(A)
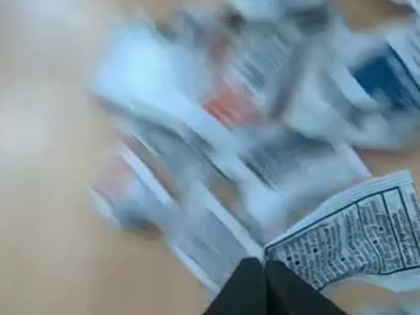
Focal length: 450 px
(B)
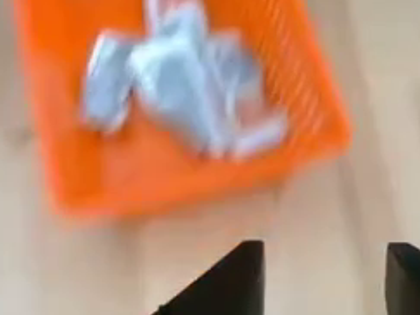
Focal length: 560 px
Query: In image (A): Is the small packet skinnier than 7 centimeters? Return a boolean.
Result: true
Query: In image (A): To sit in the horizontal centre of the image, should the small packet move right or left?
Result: right
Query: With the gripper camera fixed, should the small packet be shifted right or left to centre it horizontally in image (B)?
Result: right
